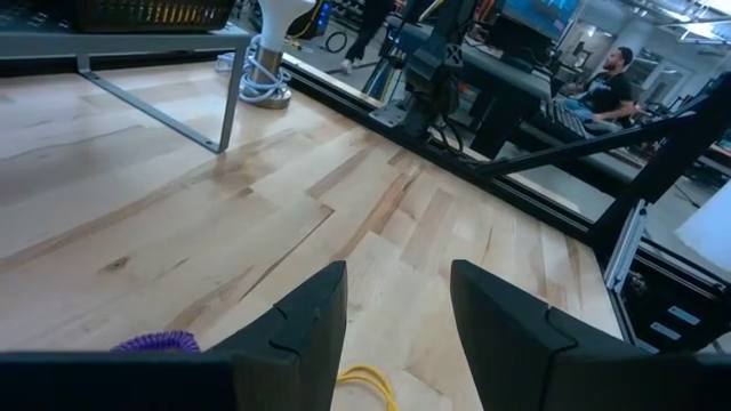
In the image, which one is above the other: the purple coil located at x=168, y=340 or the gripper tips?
The gripper tips

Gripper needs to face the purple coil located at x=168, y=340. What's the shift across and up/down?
Left by 133 mm; down by 97 mm

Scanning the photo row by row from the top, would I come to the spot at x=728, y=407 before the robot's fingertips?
No

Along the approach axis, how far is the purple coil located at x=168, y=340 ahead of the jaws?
87 mm

